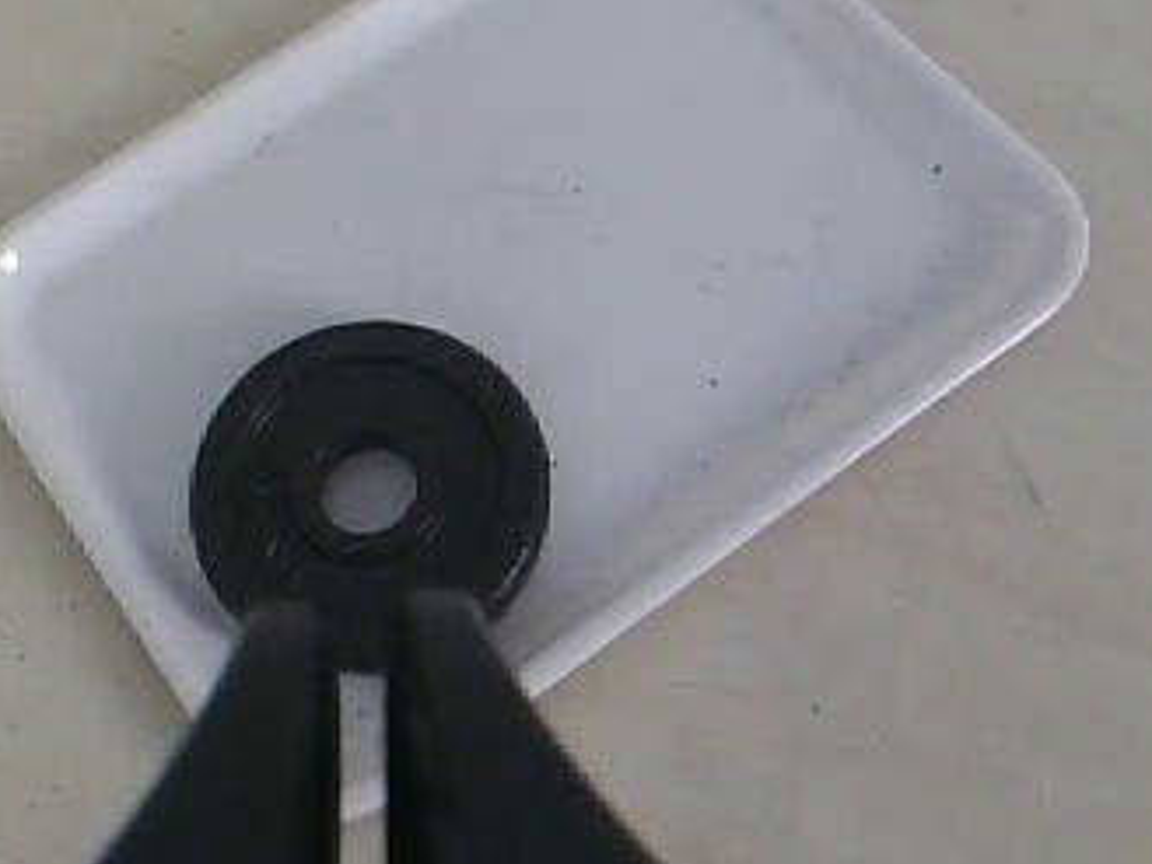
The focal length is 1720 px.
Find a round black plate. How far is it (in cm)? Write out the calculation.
Pixel: (341, 393)
Edges: (219, 413), (529, 568)
Apparent size = √((529 − 219)² + (568 − 413)²) = 347 px
True size ≈ 9.4 cm
Depth = focal length × true size / apparent size = 1720 × 9.4 / 347 = 46.6 cm
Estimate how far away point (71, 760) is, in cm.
43.5
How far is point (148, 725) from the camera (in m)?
0.438
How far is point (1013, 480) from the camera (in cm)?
43.8
